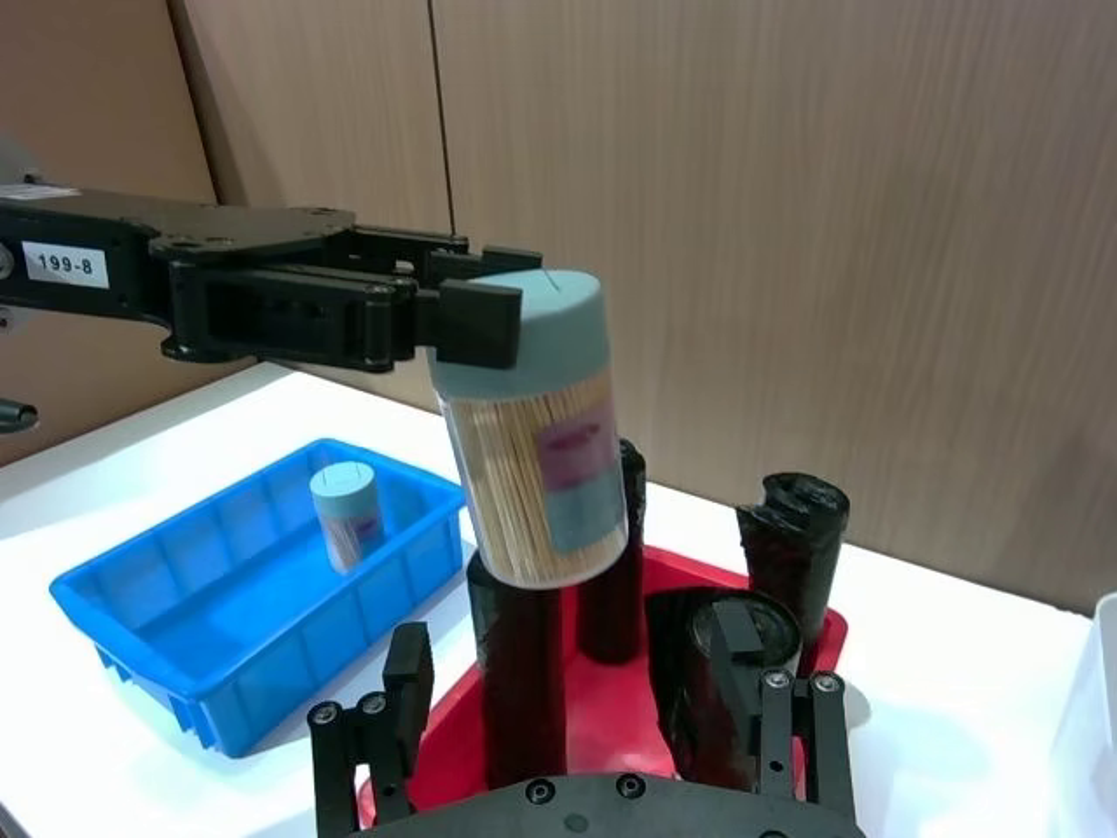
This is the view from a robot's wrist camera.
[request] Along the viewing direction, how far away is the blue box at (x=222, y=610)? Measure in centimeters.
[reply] 52.8 centimeters from the camera.
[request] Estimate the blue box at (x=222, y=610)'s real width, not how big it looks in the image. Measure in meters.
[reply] Somewhere near 0.249 meters.
